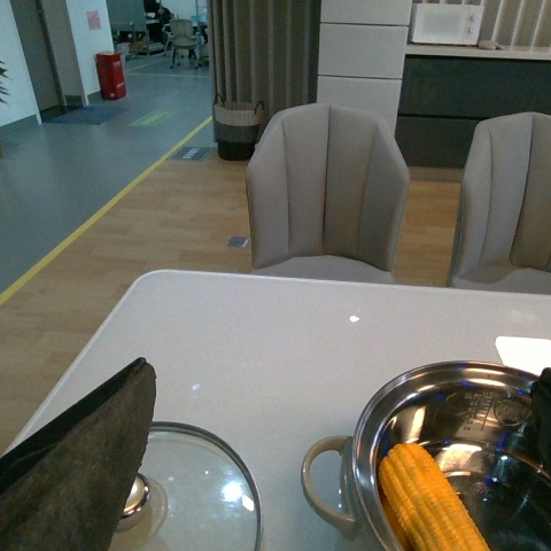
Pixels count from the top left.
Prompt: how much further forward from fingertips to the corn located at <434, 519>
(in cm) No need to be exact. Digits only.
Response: 11

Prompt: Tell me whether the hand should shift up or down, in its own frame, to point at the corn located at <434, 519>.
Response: down

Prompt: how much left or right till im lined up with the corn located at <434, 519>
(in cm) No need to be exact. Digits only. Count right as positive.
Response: +8

